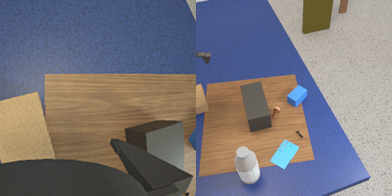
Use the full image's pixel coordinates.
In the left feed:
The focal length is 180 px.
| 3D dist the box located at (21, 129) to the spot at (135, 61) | 0.233 meters |
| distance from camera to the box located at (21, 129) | 0.224 meters |
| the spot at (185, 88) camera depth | 0.352 meters |
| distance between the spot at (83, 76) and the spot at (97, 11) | 0.132 meters |
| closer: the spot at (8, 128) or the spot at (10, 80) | the spot at (8, 128) |
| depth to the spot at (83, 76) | 0.293 meters |
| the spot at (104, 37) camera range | 0.311 meters |
